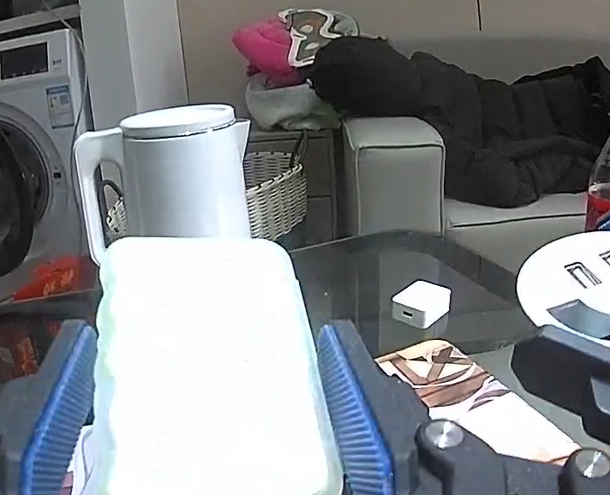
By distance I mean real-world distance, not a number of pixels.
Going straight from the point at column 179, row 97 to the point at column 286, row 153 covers 0.50m.
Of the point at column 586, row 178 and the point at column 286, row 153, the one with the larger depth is the point at column 286, row 153.
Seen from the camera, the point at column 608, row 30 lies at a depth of 1.58m.
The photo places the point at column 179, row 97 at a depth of 1.63m.
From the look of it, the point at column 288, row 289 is 0.13m from the camera.
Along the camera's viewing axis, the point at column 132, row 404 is 0.10m out.
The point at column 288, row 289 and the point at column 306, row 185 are 1.20m apart.
